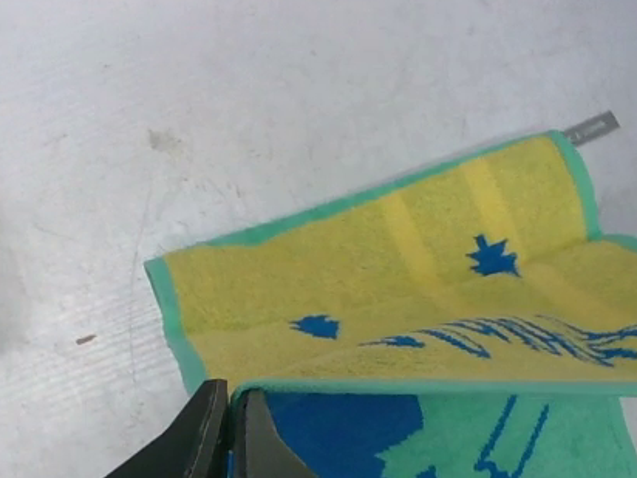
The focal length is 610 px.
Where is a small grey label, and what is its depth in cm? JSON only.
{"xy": [603, 122], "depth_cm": 37.7}
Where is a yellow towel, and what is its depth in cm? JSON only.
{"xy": [469, 276], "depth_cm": 36.4}
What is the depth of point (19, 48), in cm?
37.0
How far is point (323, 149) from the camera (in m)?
0.374
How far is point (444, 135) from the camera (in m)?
0.375
